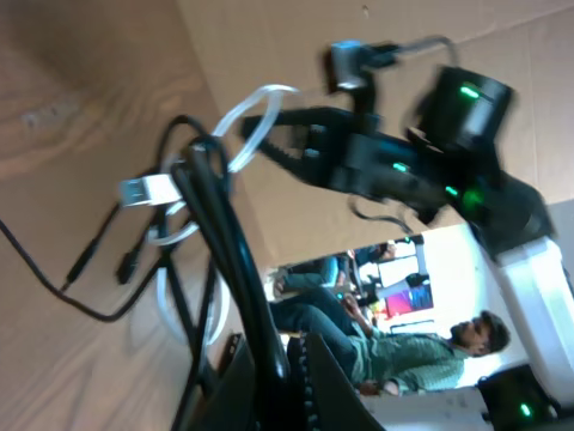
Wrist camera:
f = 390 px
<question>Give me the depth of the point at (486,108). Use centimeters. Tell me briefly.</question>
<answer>The point at (486,108) appears at a camera distance of 32.3cm.</answer>
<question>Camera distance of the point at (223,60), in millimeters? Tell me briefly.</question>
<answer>Measured from the camera, the point at (223,60) is 837mm away.</answer>
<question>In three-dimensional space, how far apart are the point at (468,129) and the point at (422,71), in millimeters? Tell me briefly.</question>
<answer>The vector from the point at (468,129) to the point at (422,71) has a length of 541mm.</answer>
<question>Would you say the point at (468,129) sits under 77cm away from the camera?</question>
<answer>Yes.</answer>
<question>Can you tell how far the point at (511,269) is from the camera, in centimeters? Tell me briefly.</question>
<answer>The point at (511,269) appears at a camera distance of 34.9cm.</answer>
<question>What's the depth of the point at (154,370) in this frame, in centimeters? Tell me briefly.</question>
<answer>The point at (154,370) is at a depth of 46.3cm.</answer>
